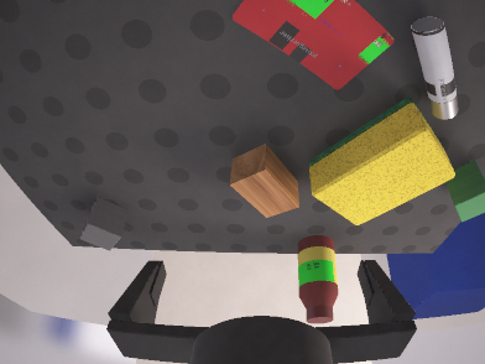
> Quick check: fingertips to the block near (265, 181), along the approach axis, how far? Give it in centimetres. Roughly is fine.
It's 9 cm.
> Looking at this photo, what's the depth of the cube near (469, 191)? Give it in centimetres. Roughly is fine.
Around 22 cm.
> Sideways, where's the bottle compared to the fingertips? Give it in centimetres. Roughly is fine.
Roughly 6 cm to the right for the bottle.
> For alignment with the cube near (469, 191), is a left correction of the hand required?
no
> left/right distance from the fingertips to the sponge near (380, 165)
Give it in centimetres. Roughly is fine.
Roughly 8 cm to the right.
